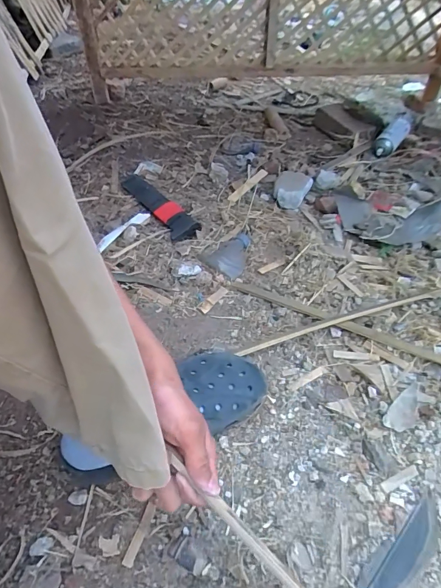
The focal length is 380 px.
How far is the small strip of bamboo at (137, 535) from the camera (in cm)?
44.7
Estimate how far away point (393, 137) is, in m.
1.165
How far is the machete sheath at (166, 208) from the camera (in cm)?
93.1
